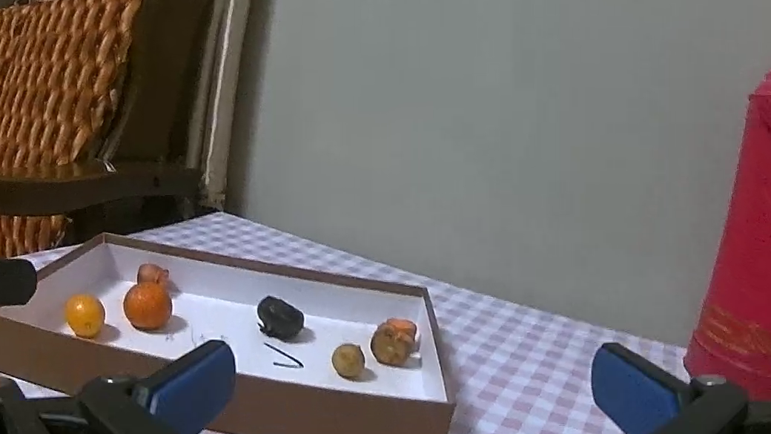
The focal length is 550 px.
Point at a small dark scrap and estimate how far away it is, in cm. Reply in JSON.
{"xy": [282, 323], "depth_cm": 43.8}
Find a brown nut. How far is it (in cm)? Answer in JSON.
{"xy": [348, 363], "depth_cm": 40.2}
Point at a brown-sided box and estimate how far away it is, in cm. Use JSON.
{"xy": [397, 413], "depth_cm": 30.8}
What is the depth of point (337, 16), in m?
0.76
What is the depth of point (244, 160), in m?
0.85
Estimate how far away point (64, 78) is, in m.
0.74
